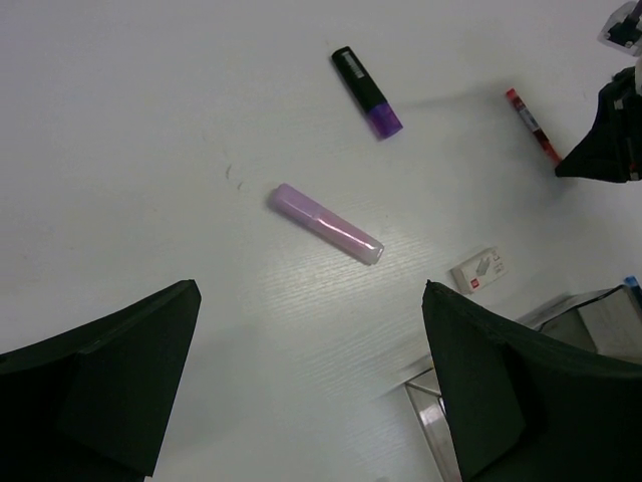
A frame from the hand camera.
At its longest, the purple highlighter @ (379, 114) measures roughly 10.6 centimetres.
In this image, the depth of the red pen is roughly 47.6 centimetres.
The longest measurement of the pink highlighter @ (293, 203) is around 12.0 centimetres.
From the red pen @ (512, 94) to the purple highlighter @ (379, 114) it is 19.2 centimetres.
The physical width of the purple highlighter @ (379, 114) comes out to 2.6 centimetres.
